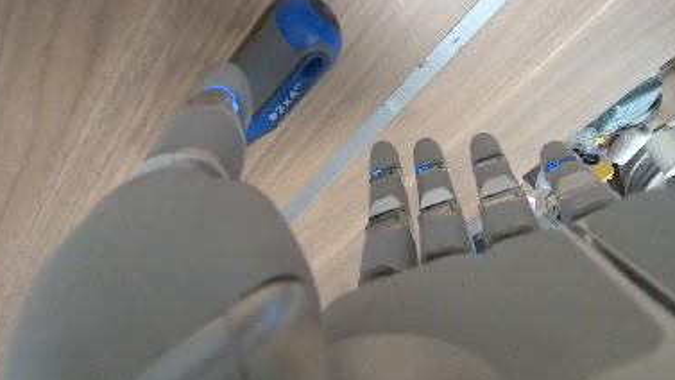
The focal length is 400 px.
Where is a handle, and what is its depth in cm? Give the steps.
Pixel: (280, 76)
Edges: (248, 36), (307, 91)
Span in pixels = √((307 - 248)² + (91 - 36)²) = 81 px
Real span ≈ 3.3 cm
Depth = focal length × real span / span in pixels = 400 × 3.3 / 81 = 16.3 cm
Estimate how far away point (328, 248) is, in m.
0.385
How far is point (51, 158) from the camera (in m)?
0.188
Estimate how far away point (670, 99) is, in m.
0.806
